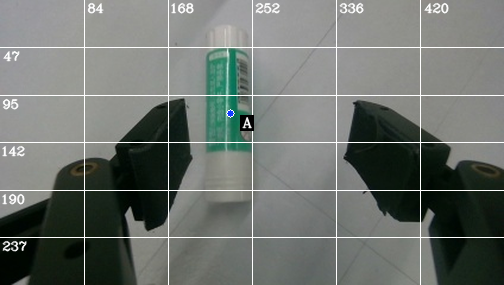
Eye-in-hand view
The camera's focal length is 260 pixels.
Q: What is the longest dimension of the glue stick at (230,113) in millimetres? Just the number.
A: 95
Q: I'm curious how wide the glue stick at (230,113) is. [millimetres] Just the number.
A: 23
